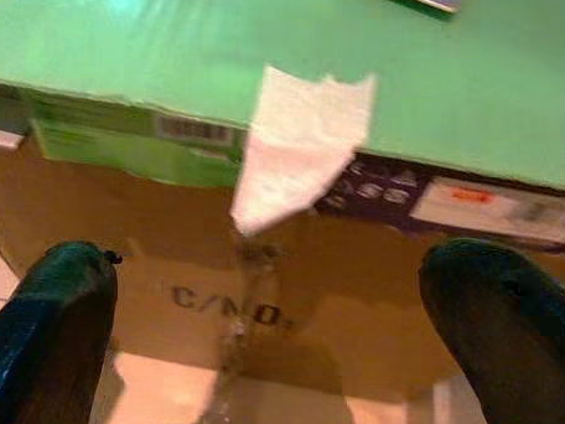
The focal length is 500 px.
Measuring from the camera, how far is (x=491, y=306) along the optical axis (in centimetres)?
8.3

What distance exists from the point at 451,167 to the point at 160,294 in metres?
0.35

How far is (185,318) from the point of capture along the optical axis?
52.0 cm

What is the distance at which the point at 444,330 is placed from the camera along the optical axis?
0.328 ft

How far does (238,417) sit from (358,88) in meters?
0.58

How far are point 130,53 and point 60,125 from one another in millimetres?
42

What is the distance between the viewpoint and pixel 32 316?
0.07 m

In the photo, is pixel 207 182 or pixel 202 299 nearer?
pixel 207 182

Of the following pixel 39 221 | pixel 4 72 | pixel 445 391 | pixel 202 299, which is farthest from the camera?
pixel 445 391

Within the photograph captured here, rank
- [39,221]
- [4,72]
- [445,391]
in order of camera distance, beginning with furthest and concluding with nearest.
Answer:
1. [445,391]
2. [39,221]
3. [4,72]

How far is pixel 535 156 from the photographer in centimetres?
20.8

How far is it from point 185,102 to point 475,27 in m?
0.15

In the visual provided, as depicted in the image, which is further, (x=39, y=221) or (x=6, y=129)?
(x=39, y=221)

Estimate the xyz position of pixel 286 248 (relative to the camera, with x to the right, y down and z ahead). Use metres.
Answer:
(0.002, 0.026, 0.350)

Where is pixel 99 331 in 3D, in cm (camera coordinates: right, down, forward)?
(-3.3, 2.2, 8.6)

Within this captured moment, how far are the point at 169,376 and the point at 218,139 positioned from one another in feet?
1.89

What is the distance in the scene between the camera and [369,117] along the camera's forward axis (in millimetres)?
204

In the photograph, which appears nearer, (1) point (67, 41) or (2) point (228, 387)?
(1) point (67, 41)

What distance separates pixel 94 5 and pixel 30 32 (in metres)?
0.03

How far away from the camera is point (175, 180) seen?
216 mm

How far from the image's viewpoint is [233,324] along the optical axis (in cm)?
50.8

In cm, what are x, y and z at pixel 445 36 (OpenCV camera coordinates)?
(7.6, -8.2, 24.2)

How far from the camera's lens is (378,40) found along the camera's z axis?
0.763ft
